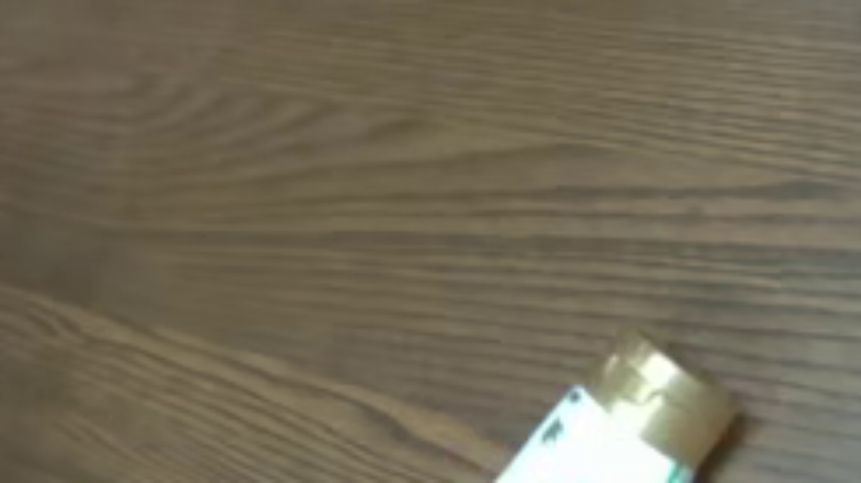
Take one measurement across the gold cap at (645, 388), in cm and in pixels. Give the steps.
Real size ~ 4.5 cm
Edges: (606, 361), (718, 440)
Apparent size = sqrt((718 - 606)**2 + (440 - 361)**2) = 137 px
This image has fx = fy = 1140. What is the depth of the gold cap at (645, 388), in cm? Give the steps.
Depth = focal length * real size / apparent size = 1140 * 4.5 / 137 = 37.4 cm
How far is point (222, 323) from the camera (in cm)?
51.0
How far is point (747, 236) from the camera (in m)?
0.413
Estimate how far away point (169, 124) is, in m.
0.562
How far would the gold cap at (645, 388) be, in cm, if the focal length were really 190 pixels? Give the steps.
Depth = focal length * real size / apparent size = 190 * 4.5 / 137 = 6.2 cm
